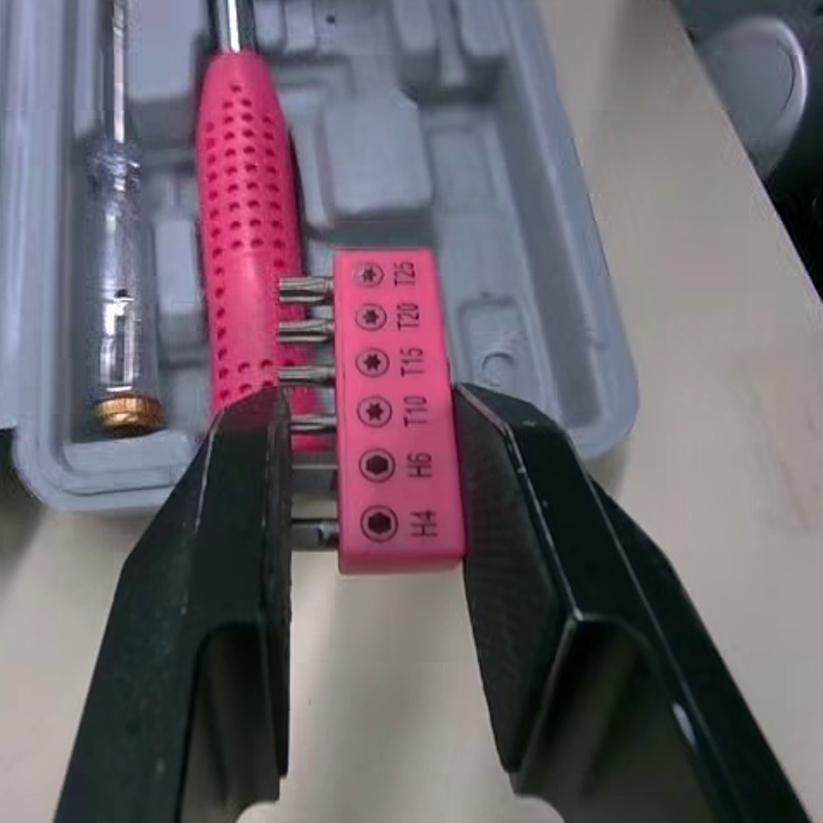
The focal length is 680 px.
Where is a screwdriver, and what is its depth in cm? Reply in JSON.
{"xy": [114, 209], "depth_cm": 15.3}
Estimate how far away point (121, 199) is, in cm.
15.4
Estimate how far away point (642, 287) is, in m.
0.167
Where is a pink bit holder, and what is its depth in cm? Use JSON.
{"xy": [394, 404], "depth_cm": 9.4}
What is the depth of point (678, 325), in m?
0.163
